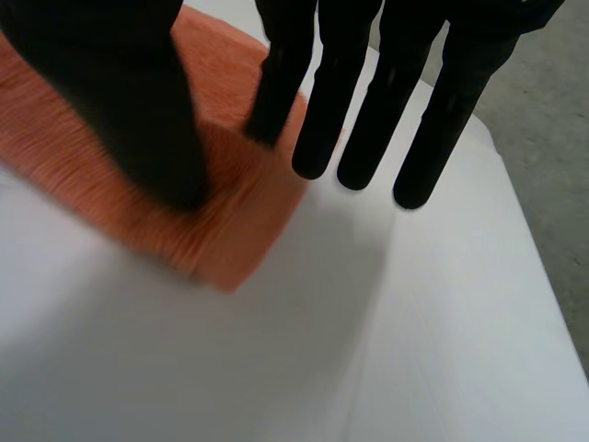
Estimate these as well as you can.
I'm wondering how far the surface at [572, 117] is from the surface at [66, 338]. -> Approximately 701 millimeters.
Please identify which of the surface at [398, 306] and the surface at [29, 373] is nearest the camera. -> It looks like the surface at [29, 373] is nearer.
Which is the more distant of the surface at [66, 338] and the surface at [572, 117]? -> That's the surface at [572, 117].
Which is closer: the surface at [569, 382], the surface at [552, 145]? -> Pretty sure it's the surface at [569, 382].
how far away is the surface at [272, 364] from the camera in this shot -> It's roughly 118 millimeters from the lens.
